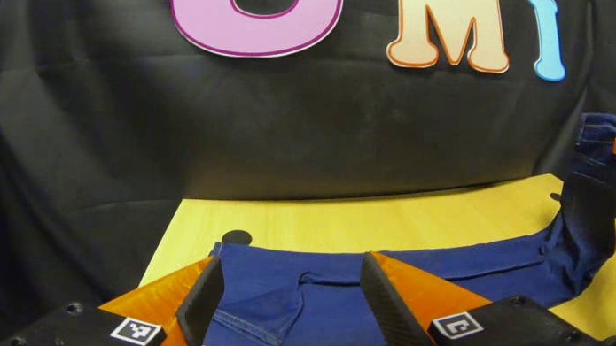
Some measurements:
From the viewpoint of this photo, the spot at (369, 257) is 146 mm away.
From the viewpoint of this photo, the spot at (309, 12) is 388 mm away.
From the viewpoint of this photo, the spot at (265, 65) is 431 mm away.
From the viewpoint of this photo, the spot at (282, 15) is 385 mm away.
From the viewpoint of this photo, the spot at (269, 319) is 320 mm away.
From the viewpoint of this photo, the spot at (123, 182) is 527 mm away.
